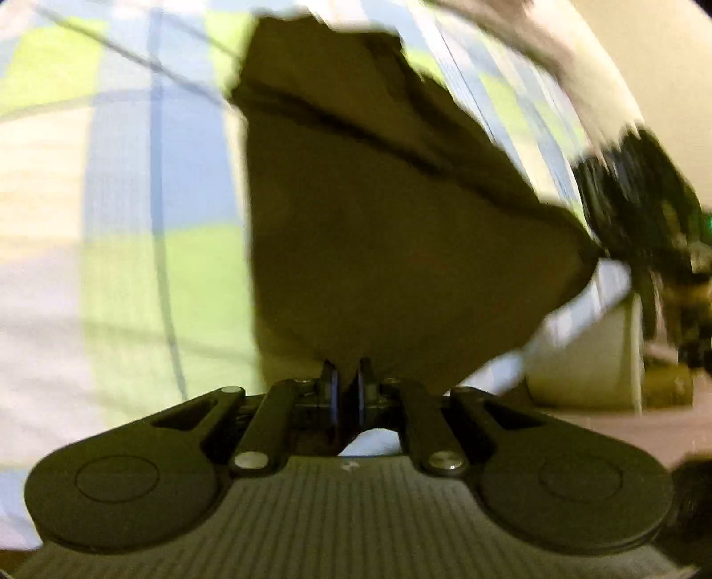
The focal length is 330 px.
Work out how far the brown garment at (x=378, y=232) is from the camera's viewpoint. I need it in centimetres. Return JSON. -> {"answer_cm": 33.5}
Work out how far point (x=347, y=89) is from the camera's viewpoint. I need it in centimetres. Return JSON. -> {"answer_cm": 36.0}
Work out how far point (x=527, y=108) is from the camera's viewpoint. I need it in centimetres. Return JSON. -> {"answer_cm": 66.6}
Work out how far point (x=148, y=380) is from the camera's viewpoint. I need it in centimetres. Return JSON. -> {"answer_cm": 23.7}
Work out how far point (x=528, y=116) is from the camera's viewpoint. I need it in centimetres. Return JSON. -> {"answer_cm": 65.4}
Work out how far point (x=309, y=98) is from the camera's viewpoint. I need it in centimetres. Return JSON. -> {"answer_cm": 33.4}
